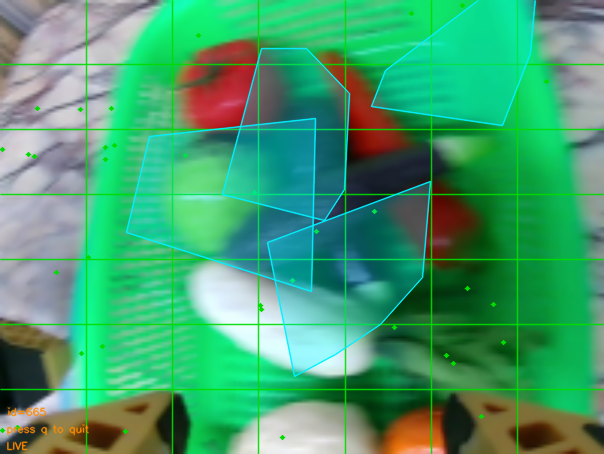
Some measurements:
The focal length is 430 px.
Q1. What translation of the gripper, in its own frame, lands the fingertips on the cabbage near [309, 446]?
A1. 0.3in left; 4.6in down; 1.5in forward

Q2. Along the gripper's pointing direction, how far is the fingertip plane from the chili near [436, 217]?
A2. 5.1in

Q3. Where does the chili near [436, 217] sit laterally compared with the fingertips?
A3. 2.4in right

